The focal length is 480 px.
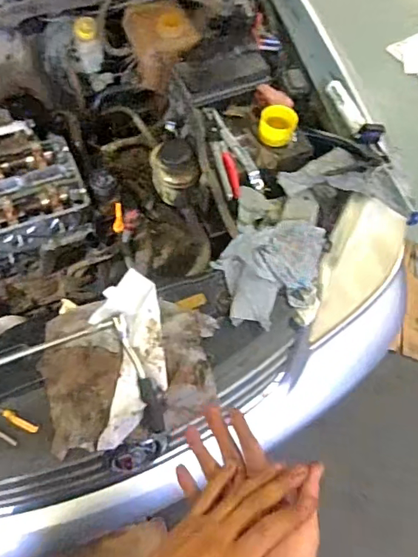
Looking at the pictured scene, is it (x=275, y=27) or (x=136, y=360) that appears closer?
(x=136, y=360)

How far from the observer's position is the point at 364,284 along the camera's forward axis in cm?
102.7

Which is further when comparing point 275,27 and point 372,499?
point 372,499

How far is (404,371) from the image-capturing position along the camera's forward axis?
184.5cm

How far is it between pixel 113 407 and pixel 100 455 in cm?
9.4

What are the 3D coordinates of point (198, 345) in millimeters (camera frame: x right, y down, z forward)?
(-20, 115, 838)

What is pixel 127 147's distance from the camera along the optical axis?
1.183 metres

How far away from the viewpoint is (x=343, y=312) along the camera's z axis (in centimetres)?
100.4

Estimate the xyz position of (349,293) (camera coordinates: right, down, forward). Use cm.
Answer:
(27.7, 2.9, 100.2)

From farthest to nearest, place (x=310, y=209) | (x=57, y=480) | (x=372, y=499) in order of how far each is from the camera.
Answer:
(x=372, y=499), (x=310, y=209), (x=57, y=480)

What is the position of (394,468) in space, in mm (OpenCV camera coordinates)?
(647, 668, 1800)

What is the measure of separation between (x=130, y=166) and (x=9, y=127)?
0.970 feet

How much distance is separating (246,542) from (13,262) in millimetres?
856

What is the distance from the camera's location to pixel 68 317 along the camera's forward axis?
799 mm

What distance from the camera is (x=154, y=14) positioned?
1.065 meters

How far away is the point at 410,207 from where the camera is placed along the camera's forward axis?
94.2 centimetres

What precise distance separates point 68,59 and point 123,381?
0.853 m

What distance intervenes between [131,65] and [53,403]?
2.780 ft

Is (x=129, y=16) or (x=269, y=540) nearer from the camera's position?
(x=269, y=540)

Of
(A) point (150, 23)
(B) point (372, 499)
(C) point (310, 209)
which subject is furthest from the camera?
(B) point (372, 499)

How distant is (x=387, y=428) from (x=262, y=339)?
1.193 meters

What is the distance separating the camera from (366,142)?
972 millimetres

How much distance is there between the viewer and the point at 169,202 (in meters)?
1.031
